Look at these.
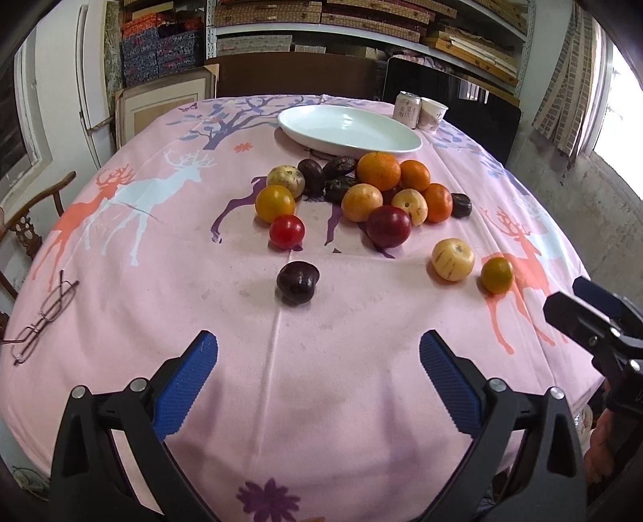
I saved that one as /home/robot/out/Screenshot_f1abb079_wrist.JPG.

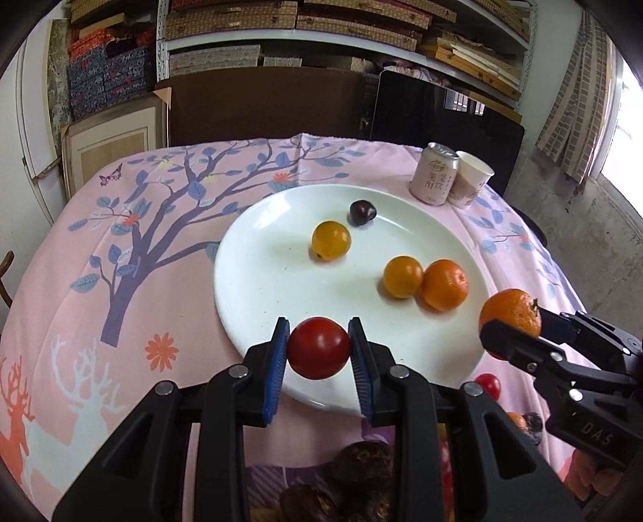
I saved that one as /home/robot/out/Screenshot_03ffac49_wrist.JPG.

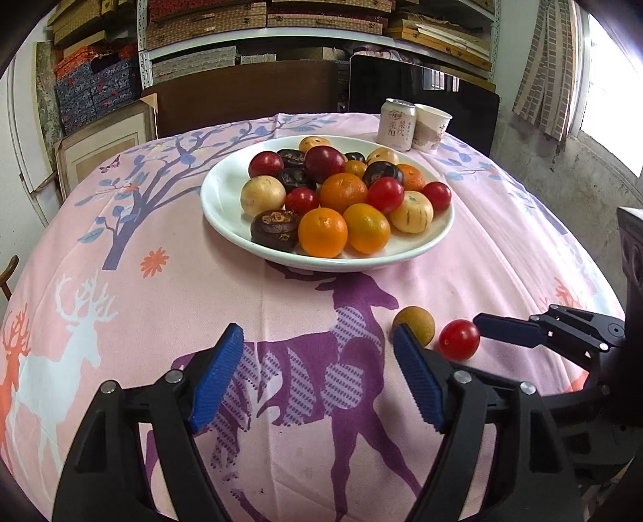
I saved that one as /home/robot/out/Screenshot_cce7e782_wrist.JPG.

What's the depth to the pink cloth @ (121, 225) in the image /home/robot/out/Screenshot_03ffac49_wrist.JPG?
around 9.9in

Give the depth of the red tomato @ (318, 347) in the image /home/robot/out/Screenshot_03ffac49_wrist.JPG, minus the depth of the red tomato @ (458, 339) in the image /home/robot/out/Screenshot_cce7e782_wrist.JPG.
-1.1in

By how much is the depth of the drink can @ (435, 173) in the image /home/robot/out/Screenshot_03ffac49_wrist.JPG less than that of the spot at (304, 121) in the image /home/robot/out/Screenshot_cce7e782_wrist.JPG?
5.6in

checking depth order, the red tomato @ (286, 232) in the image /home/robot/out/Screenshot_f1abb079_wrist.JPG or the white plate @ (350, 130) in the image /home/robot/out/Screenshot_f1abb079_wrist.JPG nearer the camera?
the red tomato

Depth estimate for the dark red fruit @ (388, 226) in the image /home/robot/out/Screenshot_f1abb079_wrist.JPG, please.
around 8.2in

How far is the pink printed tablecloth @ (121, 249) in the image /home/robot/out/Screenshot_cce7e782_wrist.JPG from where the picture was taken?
around 8.0in

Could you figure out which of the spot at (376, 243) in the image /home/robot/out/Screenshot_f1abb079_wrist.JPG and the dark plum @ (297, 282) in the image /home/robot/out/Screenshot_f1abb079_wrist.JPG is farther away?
the spot at (376, 243) in the image /home/robot/out/Screenshot_f1abb079_wrist.JPG

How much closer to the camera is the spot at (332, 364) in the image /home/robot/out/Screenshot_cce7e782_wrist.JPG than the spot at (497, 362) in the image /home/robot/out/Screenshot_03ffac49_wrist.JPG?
1.5in

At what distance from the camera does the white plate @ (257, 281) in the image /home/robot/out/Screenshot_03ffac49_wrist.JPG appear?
around 8.3in

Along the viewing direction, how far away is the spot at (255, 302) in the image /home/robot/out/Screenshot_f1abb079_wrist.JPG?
around 7.1in

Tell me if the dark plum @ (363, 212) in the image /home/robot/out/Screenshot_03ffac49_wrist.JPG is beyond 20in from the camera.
no

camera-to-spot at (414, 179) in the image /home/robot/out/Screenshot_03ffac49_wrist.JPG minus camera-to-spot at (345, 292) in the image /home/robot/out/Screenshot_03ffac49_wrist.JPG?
around 5.7in

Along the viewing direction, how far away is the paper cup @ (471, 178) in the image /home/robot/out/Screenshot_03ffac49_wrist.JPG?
around 12.7in

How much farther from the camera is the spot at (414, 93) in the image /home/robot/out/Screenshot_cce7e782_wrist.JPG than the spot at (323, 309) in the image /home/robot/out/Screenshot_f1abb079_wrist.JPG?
28.3in

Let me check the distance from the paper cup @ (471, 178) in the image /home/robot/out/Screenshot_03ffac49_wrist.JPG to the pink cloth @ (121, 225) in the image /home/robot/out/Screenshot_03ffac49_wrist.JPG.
around 20.5in

